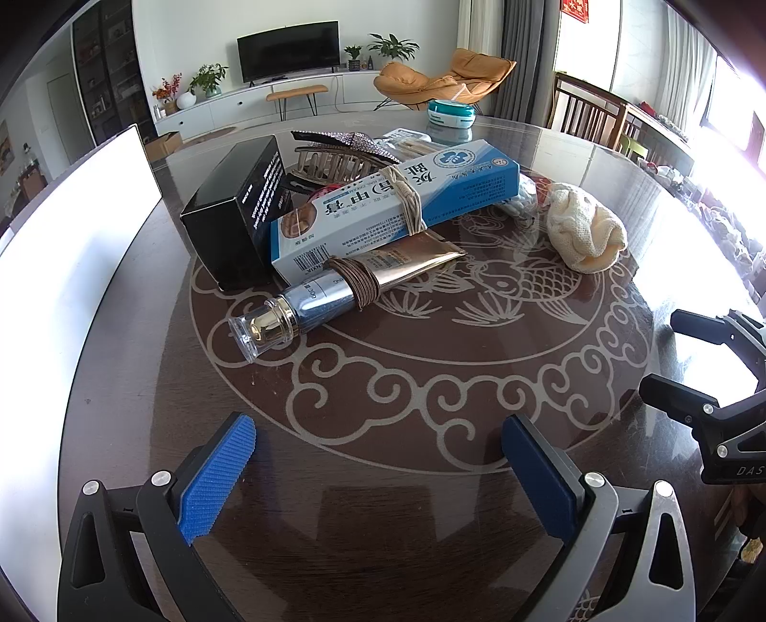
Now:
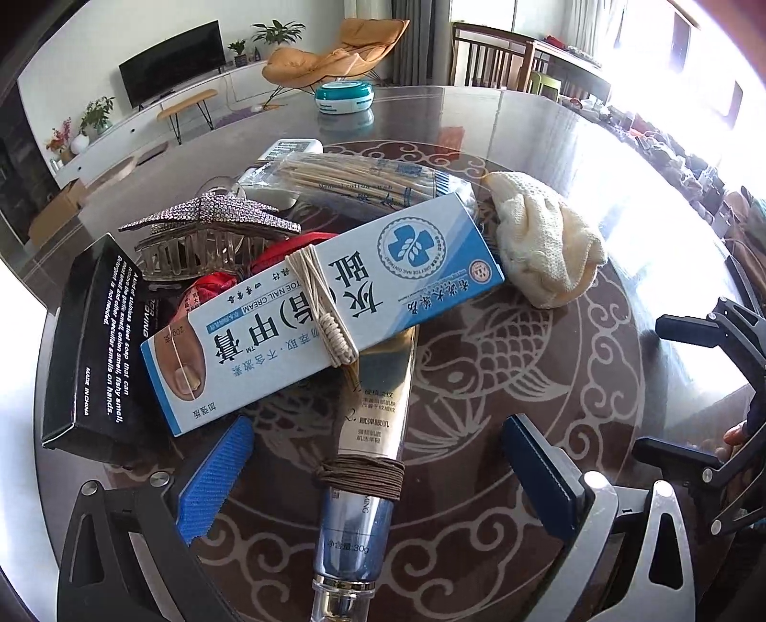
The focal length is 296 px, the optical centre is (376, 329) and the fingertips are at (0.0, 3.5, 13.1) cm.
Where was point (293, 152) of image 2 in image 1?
[410, 137]
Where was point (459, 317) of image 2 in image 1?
[511, 256]
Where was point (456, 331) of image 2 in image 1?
[507, 261]
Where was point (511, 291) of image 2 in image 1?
[552, 254]
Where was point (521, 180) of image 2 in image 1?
[572, 186]
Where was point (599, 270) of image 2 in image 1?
[622, 258]
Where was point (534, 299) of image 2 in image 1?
[566, 257]
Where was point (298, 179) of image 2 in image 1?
[413, 152]
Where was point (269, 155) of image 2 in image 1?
[391, 135]
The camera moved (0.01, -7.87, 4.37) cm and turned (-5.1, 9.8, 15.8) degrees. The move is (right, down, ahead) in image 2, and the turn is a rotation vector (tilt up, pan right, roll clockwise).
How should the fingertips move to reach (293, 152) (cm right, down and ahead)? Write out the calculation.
In image 1: (410, 137)
Lens distortion: too large to triangulate
Estimated depth ≈ 18.5 cm
Right of the camera ≈ -6.2 cm
Down from the camera ≈ -13.2 cm
Offset = (right, down, depth) - fingertips = (-6.2, -13.2, 18.5) - (0.0, 3.5, 13.1) = (-6.2, -16.7, 5.4) cm
Would closing now pinch that exact spot? no
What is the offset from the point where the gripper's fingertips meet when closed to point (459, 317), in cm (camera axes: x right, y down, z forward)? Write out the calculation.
In image 1: (511, 256)
Lens distortion: too large to triangulate
Estimated depth ≈ 14.2 cm
Right of the camera = (x - centre x) × depth / focal length = (459 - 376) × 14.2 / 296 = 4.0 cm
Down from the camera = (y - centre y) × depth / focal length = (317 - 329) × 14.2 / 296 = -0.6 cm
Offset = (right, down, depth) - fingertips = (4.0, -0.6, 14.2) - (0.0, 3.5, 13.1) = (4.0, -4.1, 1.1) cm
Would closing now pinch that exact spot? no
